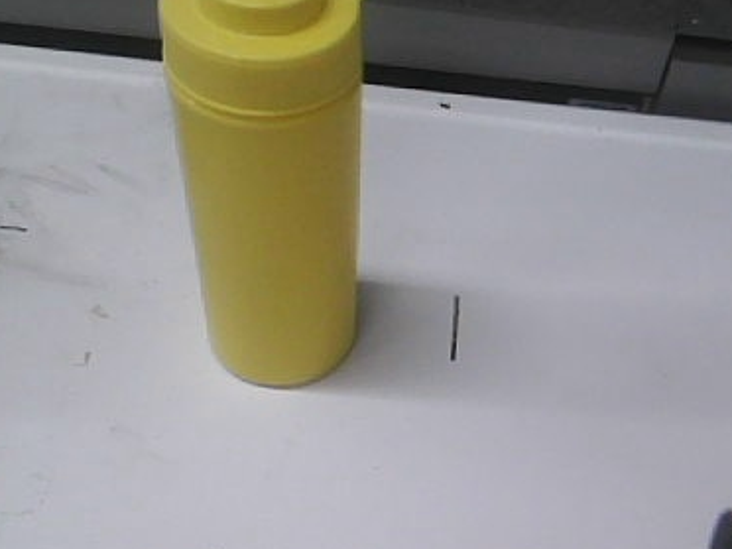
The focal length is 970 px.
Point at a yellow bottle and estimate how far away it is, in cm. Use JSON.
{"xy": [260, 16], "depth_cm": 27.8}
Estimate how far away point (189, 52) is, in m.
0.28
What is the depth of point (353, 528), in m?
0.37
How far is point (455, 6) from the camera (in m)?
0.49
